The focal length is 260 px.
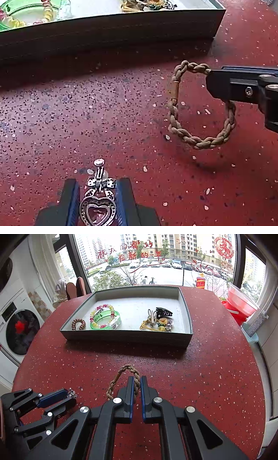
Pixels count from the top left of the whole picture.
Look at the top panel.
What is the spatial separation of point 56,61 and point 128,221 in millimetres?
155

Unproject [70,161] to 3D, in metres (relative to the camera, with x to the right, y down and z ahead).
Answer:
(-0.041, 0.029, 0.152)

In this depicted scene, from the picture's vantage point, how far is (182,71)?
181mm

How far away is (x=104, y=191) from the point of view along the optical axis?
12.7 centimetres

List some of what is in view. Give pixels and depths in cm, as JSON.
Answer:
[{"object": "silver heart pendant", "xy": [96, 213], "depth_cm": 12.2}, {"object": "grey tray", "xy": [62, 42], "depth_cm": 19.2}]

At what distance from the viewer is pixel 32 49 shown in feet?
0.608

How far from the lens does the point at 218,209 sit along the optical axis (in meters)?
0.150

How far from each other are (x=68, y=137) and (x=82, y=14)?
0.144 meters

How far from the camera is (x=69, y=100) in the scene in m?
0.180

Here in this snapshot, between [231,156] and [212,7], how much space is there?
0.165m

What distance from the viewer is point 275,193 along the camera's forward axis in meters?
0.165

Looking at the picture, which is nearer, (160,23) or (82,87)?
(82,87)

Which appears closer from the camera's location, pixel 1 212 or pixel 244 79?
pixel 1 212

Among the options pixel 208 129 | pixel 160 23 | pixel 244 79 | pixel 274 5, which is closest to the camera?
pixel 244 79

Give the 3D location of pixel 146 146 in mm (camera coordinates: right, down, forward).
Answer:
(5, 22, 169)

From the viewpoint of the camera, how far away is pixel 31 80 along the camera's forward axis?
0.185 m

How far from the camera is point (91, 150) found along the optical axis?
0.159 m

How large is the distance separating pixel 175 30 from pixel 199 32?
0.030m
